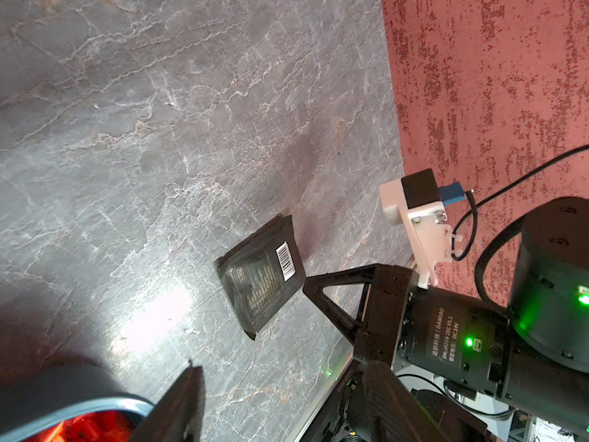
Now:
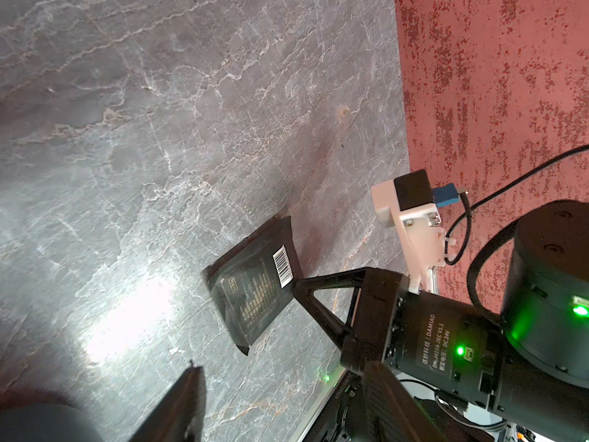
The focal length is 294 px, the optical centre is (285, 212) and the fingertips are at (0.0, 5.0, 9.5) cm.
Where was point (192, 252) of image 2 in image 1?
[206, 244]
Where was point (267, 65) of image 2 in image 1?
[270, 83]
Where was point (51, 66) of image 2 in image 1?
[97, 88]
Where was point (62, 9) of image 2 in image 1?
[106, 43]
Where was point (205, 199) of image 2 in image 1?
[216, 198]
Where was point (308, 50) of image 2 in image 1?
[305, 69]
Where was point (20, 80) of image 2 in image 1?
[74, 99]
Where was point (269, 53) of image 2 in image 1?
[271, 73]
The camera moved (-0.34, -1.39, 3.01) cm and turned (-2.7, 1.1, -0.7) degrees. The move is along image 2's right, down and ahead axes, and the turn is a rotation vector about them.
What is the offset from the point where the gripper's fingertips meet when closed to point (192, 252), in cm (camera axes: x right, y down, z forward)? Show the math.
In image 1: (206, 244)
Lens distortion: small
Without the rotation = (206, 244) rotated by (2.7, -1.1, 0.7) degrees = (200, 229)
Shift in y = 229 - 252 = -23 px
Pixels from centre = 229 - 212 = 17 px
Depth = (focal length * move down - pixels from centre * move ahead) / shift = (294 * (-1.39) - 17 * 3.01) / (-23) = (-408.66 - 51.17) / (-23) = -459.83 / (-23) = 20.0 cm
Right of the camera ~ -6.3 cm
Down from the camera ~ 2.5 cm
Offset = (right, down, depth) - fingertips = (-6.3, 2.5, 20.0) - (0.0, 5.0, 9.5) = (-6.3, -2.5, 10.5) cm
Between the fingers? no
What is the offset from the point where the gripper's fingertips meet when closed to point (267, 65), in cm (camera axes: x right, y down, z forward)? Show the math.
In image 1: (270, 83)
Lens distortion: small
Without the rotation = (270, 83) rotated by (2.7, -1.1, 0.7) degrees = (266, 66)
Shift in x = 266 - 267 = -1 px, too small to triangulate
Depth ~ 23.0 cm
Right of the camera ~ -1.4 cm
Down from the camera ~ -10.8 cm
Offset = (right, down, depth) - fingertips = (-1.4, -10.8, 23.0) - (0.0, 5.0, 9.5) = (-1.4, -15.8, 13.5) cm
Between the fingers? no
